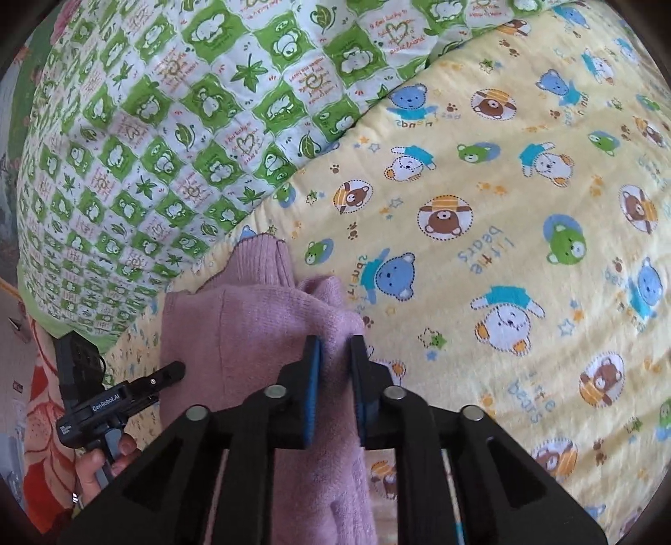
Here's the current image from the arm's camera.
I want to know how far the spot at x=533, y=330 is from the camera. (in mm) 92 mm
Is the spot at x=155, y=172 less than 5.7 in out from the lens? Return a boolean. False
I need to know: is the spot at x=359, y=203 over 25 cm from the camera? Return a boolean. False
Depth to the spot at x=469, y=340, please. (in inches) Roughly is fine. 4 in
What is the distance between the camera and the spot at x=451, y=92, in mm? 137 mm
